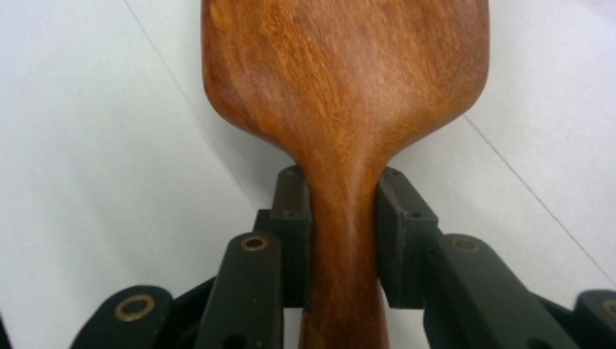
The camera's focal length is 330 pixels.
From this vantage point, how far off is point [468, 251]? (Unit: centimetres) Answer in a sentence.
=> The depth of point [468, 251] is 6.7 cm.
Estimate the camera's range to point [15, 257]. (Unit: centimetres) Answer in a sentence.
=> In this image, the depth of point [15, 257] is roughly 13.7 cm.
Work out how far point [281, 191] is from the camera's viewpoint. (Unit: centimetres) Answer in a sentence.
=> As far as I can tell, point [281, 191] is 8.2 cm from the camera.
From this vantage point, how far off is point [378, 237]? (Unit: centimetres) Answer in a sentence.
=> In camera coordinates, point [378, 237] has a depth of 8.3 cm.
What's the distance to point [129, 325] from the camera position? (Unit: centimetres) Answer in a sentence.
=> Point [129, 325] is at a depth of 5.3 cm.
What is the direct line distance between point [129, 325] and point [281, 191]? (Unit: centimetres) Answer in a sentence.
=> The distance from point [129, 325] to point [281, 191] is 4.2 cm.
